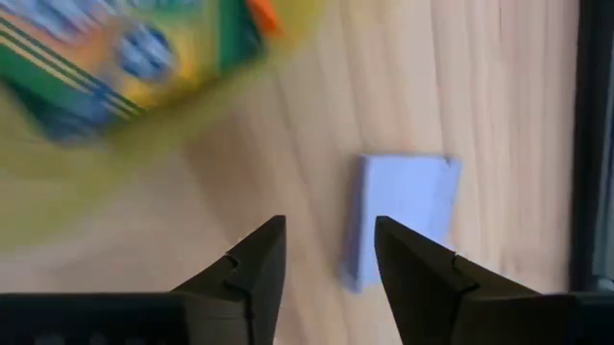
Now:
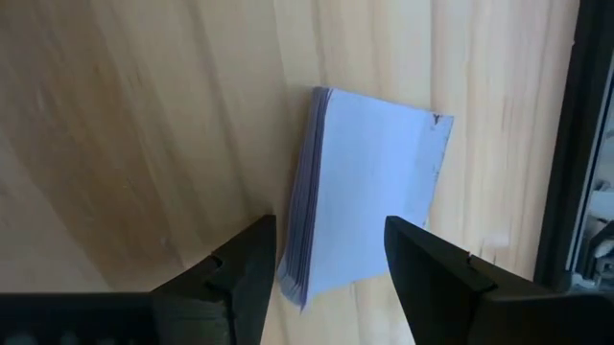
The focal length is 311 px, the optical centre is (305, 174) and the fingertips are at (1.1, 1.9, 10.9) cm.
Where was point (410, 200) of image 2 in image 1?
[432, 222]
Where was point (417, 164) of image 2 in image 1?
[436, 197]
